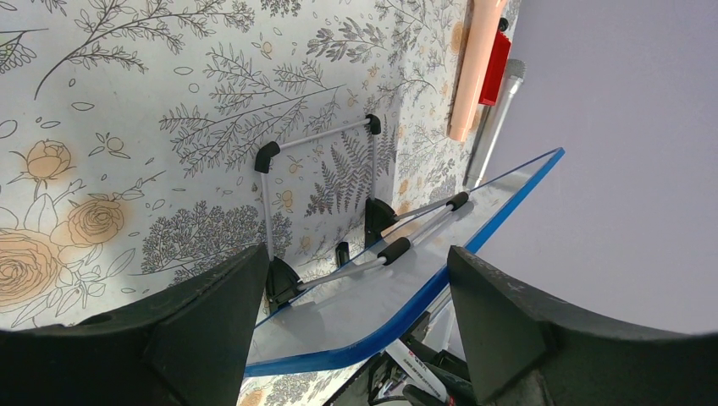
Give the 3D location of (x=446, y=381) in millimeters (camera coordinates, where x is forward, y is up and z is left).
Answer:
(214, -103, -51)

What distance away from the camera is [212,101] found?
0.231 m

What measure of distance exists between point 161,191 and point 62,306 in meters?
0.080

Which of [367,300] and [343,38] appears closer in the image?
[367,300]

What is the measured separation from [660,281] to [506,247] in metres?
0.278

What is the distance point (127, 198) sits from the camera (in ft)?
0.681

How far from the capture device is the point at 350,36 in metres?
0.315

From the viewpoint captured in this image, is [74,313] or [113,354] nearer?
[113,354]

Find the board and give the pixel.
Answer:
[373,296]

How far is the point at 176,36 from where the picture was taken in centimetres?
20.2

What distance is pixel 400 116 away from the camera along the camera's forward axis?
424mm

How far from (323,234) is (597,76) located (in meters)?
0.581

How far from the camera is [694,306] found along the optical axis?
25.53 inches

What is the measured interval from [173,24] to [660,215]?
0.781m

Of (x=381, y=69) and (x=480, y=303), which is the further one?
(x=381, y=69)

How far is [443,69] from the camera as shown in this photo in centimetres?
47.5

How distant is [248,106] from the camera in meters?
0.254

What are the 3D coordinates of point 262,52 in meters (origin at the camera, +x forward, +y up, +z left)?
(0.249, 0.106, 0.068)
